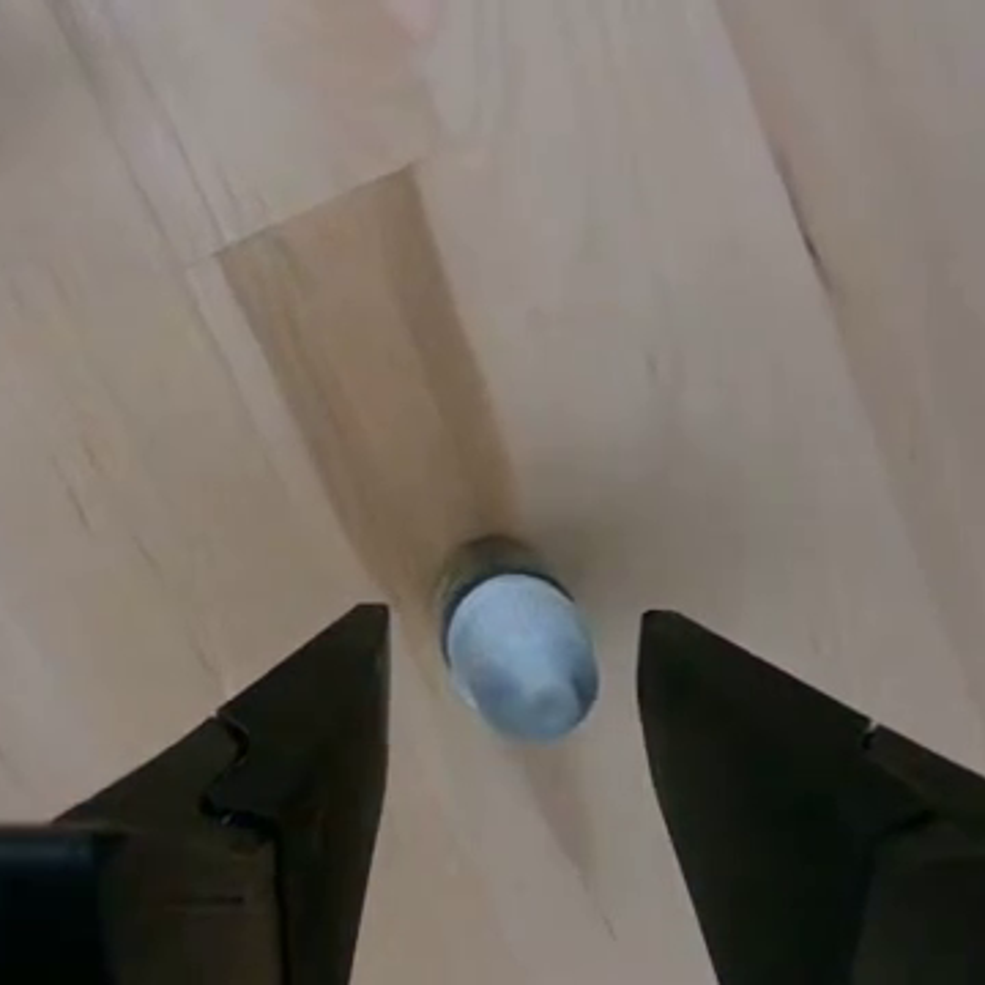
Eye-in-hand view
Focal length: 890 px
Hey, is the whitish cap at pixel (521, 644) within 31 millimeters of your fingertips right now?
yep

